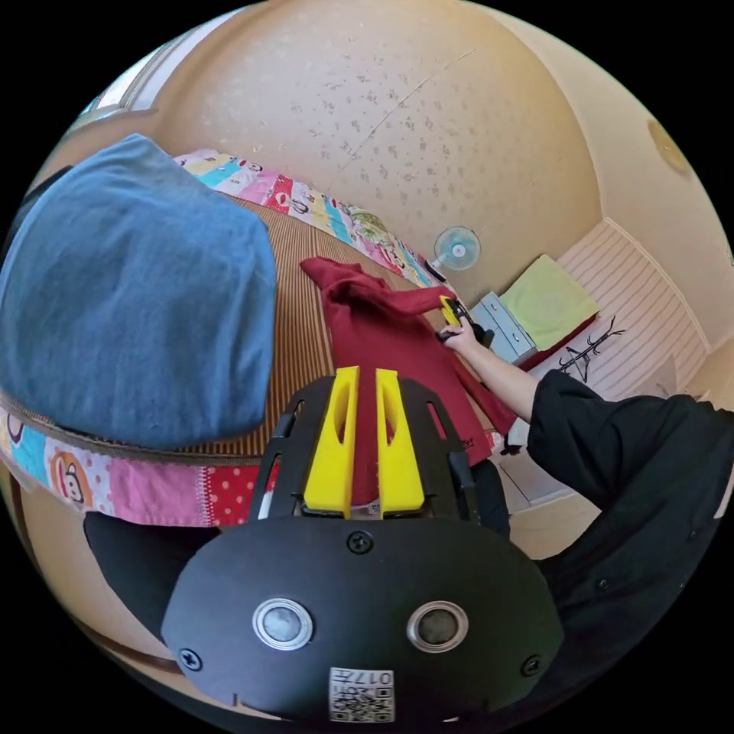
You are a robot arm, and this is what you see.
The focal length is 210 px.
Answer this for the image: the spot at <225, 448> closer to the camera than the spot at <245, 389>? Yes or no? No
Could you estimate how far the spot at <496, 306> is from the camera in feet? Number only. 8.4
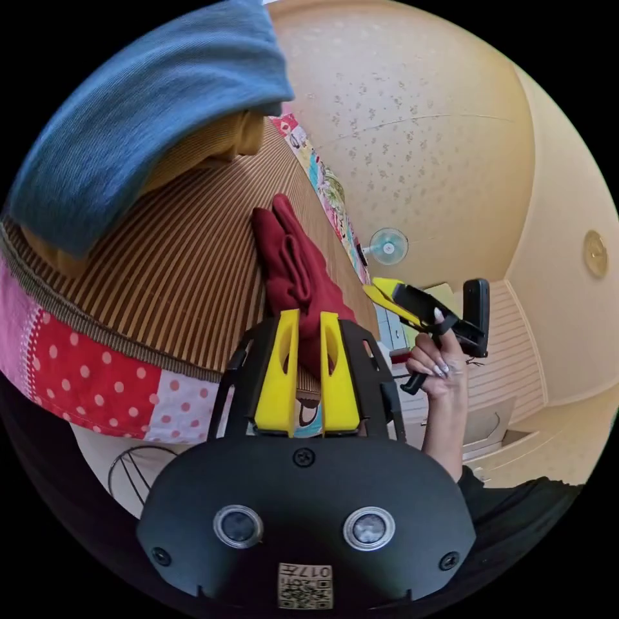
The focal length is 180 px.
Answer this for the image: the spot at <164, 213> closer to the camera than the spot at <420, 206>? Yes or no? Yes
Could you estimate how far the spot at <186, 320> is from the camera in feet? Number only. 0.5
